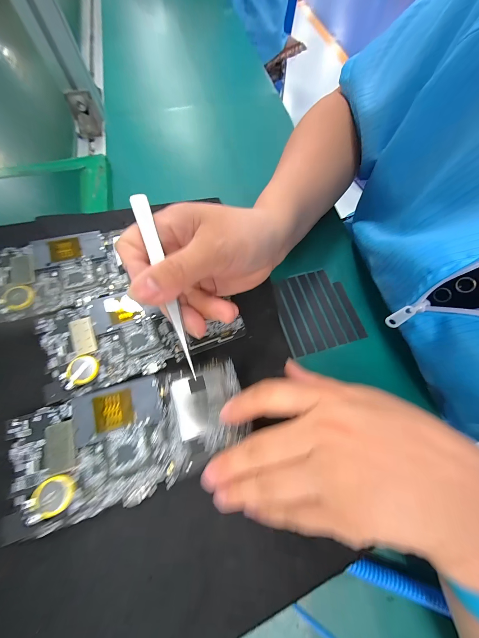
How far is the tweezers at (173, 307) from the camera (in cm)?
14.9
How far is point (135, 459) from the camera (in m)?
0.160
